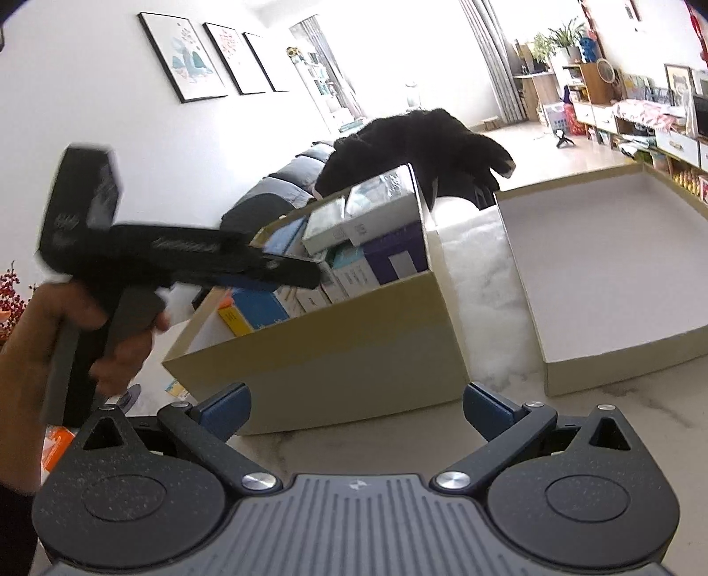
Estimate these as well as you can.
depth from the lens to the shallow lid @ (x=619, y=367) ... 7 in
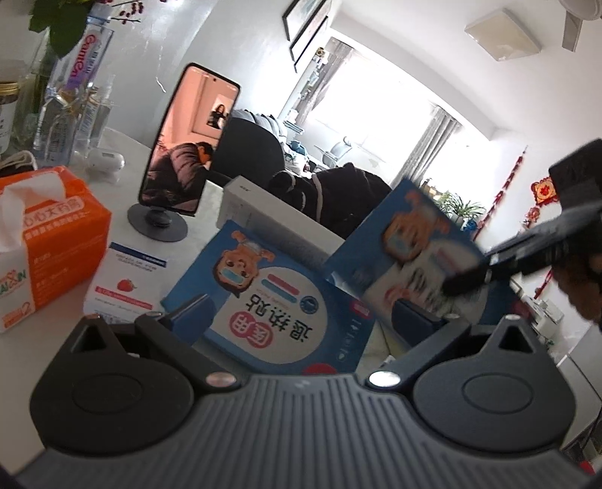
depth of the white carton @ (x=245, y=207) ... 11 in
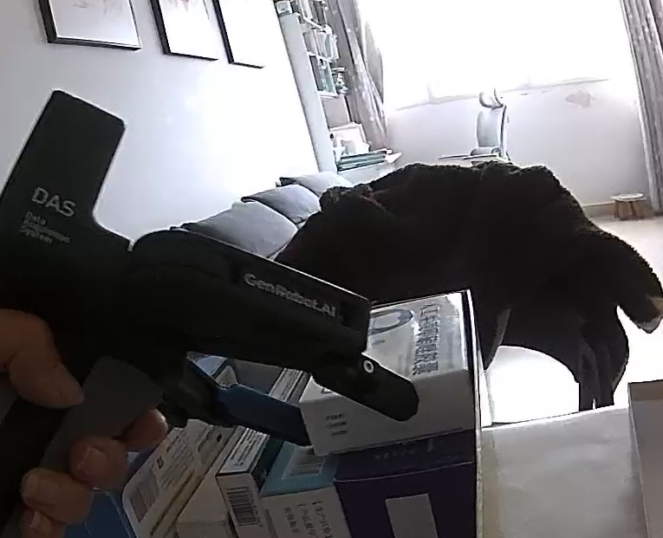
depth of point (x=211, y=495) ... 13 in
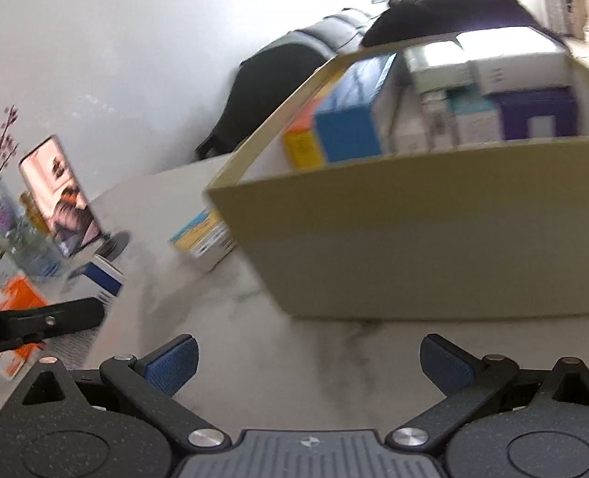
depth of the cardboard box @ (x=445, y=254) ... 6 in
